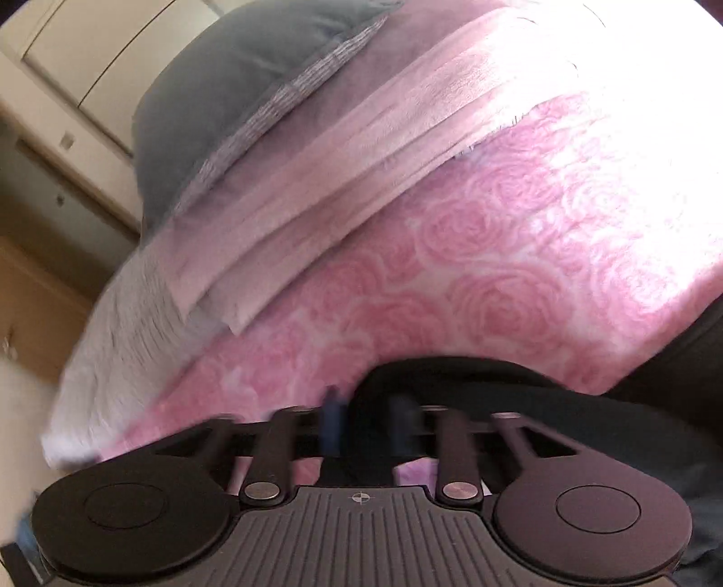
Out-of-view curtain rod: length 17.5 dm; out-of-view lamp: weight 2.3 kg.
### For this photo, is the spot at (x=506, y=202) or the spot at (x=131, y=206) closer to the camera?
Should be the spot at (x=506, y=202).

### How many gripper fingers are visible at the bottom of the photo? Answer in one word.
Two

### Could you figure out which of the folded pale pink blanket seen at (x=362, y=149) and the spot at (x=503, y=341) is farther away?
The folded pale pink blanket seen at (x=362, y=149).

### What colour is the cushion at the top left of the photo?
Grey

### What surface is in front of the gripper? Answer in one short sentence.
It is a pink surface with a rose pattern, which looks like bedding.

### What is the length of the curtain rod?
17.5 dm

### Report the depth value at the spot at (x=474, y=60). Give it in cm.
Roughly 33.2 cm.

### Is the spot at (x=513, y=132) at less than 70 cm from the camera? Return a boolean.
true

